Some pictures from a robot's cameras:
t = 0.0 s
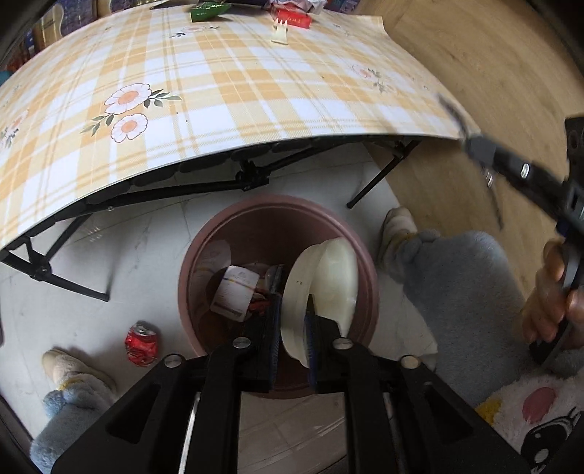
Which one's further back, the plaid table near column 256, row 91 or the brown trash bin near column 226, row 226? The brown trash bin
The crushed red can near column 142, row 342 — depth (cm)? 41.3 cm
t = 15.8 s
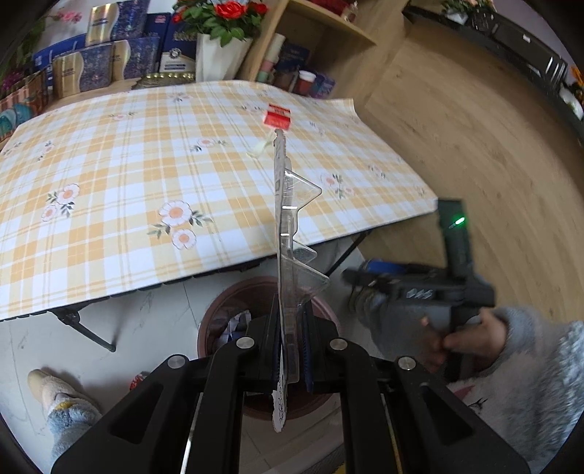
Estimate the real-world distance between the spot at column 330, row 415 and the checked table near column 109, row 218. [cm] 70.4 cm
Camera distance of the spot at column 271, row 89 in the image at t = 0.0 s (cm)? 14.6 cm
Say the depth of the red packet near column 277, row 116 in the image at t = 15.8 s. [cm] 43.7 cm
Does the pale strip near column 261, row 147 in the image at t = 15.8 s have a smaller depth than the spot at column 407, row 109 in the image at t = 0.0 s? No
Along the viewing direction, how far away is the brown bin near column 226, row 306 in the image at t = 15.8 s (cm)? 39.3 cm
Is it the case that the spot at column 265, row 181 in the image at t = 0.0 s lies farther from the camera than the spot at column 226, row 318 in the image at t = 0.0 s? No
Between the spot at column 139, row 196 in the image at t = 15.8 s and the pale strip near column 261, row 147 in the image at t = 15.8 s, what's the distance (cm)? 23.0 cm
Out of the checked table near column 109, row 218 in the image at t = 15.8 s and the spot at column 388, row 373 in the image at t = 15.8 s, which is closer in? The spot at column 388, row 373 in the image at t = 15.8 s
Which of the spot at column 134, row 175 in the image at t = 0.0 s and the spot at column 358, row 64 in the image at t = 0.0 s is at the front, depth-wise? The spot at column 134, row 175 in the image at t = 0.0 s
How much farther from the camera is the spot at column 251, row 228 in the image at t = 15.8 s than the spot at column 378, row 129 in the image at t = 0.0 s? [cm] 9.3 cm
